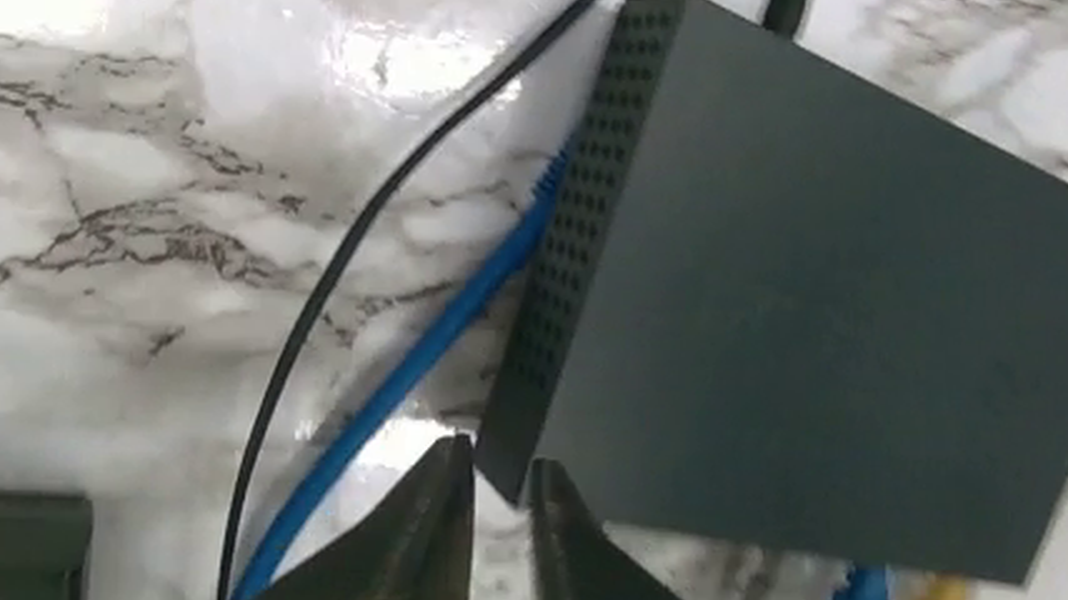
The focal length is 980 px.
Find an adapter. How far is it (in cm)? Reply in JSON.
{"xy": [821, 326], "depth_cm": 20.7}
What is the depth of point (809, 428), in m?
0.213
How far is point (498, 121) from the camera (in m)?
0.200
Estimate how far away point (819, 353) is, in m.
0.208
